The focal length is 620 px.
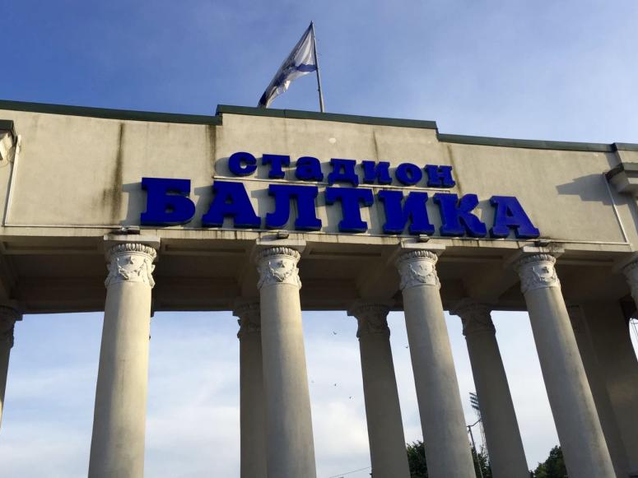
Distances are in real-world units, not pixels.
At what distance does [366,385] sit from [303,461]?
31.3ft

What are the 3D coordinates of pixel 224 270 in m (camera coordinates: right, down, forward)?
(-4.42, 1.46, 29.27)

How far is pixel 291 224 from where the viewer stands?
84.6 ft

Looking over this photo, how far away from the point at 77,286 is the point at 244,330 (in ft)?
26.0

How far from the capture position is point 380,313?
1257 inches

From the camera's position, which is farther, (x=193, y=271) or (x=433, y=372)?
(x=193, y=271)

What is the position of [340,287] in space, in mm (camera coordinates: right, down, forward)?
(1100, 2488, 31987)

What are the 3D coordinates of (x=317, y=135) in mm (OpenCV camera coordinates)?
(-72, -4739, 28520)

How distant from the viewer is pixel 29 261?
26549mm

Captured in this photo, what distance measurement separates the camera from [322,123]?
28.9m

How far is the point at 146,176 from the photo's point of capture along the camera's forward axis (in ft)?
83.0

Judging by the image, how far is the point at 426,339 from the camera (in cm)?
2452

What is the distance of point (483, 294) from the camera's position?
1272 inches

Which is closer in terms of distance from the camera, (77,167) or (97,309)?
(77,167)

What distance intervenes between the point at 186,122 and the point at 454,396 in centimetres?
1585

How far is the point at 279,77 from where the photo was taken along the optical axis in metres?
35.1

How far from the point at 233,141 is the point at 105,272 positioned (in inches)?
324

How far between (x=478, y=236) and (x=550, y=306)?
13.9 feet

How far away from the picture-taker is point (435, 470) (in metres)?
22.4

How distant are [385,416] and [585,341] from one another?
1286cm
